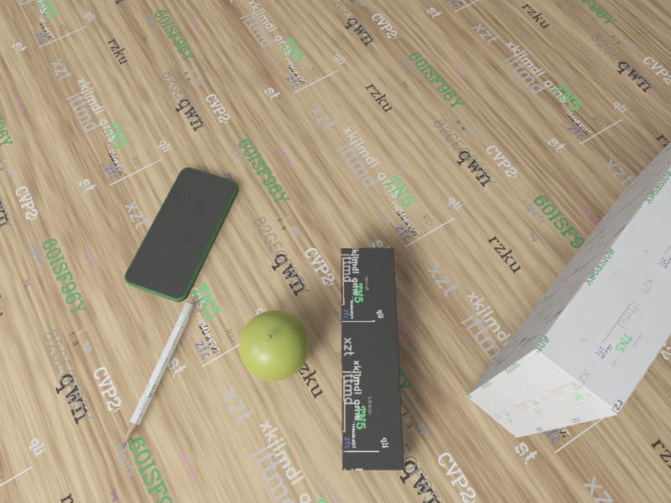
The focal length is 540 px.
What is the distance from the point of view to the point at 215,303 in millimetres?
526

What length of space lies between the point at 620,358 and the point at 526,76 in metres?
0.419

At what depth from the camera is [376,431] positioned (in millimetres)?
441

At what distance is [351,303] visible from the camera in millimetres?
483

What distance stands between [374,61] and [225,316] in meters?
0.347

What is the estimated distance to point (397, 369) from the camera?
1.509ft

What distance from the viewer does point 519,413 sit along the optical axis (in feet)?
1.357

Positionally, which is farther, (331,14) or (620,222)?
(331,14)

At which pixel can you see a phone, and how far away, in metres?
(182, 235), 0.546 metres

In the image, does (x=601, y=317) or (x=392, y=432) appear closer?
(x=601, y=317)

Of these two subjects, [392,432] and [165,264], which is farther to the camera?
[165,264]

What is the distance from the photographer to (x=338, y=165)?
0.583 metres

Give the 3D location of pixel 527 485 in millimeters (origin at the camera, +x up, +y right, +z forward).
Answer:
(-199, 163, 456)

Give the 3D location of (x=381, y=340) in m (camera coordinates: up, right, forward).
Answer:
(-0.078, 0.040, 0.470)

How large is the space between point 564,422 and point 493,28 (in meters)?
0.486

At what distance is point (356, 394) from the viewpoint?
0.453 meters

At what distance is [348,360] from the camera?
18.26 inches

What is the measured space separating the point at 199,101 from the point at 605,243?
45.8 centimetres

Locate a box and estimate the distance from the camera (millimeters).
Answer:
[370,361], 463 millimeters

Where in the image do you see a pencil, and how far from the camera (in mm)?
(158, 370), 493 mm
